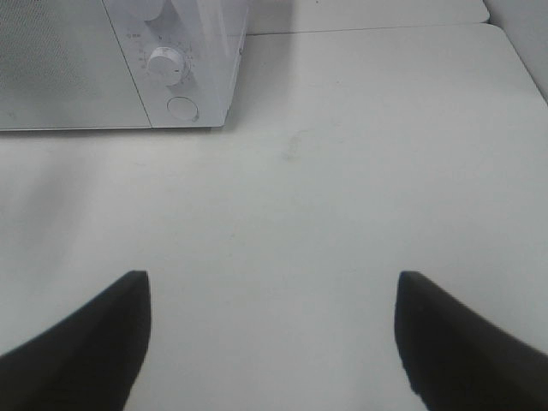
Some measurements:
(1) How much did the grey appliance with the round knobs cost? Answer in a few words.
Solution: Can't tell from the photo.
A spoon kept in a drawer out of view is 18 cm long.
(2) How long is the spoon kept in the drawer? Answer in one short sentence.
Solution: The spoon is 18 cm long.
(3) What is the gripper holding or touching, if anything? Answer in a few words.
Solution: Nothing, it's empty.
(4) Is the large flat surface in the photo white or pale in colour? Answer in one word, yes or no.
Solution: Yes
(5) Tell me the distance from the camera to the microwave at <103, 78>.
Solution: It's about 48.9 centimeters away.
